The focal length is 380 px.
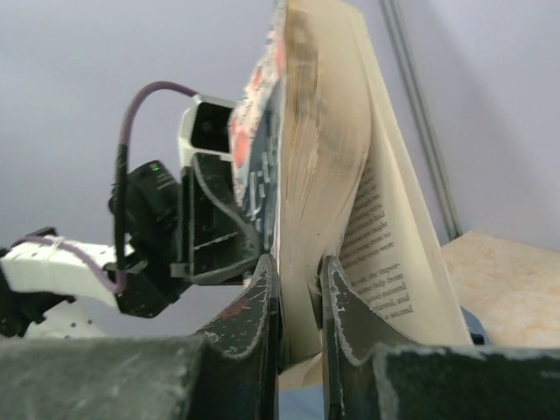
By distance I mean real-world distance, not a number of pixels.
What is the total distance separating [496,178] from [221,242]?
30.06 inches

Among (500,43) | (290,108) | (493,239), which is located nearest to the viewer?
(290,108)

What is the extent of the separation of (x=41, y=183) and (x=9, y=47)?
0.781 feet

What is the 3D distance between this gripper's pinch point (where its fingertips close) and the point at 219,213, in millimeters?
141

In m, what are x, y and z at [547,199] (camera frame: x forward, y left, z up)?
(0.708, -0.537, 0.021)

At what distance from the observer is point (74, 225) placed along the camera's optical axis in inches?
30.24

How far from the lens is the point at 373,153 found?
0.527 ft

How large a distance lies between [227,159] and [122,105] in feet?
1.717

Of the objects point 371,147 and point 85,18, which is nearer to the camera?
point 371,147

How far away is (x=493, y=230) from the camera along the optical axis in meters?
0.887

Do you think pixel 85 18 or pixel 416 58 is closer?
pixel 85 18

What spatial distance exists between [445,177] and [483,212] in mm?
136

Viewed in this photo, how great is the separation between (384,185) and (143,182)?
26.8 centimetres

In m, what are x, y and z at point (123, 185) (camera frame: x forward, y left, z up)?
(0.361, 0.142, 0.023)

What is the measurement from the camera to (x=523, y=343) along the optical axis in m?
0.553

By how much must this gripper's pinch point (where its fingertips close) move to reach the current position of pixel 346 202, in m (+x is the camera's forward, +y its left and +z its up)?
(0.001, -0.016, 0.024)

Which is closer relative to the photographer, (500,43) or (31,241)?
(31,241)

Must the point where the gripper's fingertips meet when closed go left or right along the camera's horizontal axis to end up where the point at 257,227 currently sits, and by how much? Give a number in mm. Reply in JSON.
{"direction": "left", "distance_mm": 23}

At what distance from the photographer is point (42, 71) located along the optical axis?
28.33 inches

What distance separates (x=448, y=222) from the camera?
1.006m

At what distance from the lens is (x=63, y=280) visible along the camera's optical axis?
464 millimetres

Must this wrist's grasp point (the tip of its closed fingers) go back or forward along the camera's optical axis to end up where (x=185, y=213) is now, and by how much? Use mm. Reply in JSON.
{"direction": "forward", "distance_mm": 150}

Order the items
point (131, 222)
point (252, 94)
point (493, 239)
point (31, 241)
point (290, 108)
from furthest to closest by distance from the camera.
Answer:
1. point (493, 239)
2. point (31, 241)
3. point (131, 222)
4. point (252, 94)
5. point (290, 108)

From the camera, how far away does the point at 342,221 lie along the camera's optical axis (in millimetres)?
149

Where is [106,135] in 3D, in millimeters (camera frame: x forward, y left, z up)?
(762, 333, 144)

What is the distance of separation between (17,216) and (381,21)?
88.1cm

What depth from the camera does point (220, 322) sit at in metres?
0.085
